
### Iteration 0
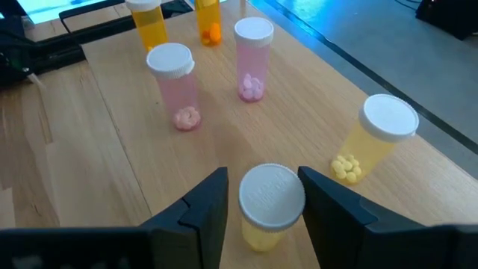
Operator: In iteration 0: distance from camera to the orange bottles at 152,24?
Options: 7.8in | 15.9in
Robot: 7.8in

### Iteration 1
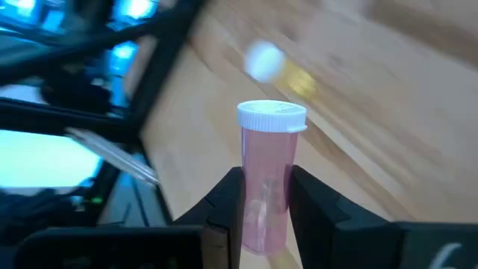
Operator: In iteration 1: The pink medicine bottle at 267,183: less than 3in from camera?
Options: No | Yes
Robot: No
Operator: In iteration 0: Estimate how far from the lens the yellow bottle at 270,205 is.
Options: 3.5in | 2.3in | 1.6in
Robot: 3.5in
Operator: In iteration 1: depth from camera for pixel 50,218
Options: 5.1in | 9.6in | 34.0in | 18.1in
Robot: 18.1in
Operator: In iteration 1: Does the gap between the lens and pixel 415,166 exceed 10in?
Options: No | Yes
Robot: No
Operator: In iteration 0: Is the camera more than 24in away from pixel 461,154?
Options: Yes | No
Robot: Yes
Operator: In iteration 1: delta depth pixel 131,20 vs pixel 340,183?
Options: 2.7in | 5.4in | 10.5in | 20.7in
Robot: 5.4in
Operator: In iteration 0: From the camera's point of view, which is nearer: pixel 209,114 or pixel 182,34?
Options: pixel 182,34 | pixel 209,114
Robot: pixel 209,114
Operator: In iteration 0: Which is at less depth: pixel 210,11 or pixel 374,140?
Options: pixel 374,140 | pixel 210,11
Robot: pixel 374,140
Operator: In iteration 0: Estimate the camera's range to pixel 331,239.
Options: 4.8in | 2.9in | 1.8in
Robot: 2.9in
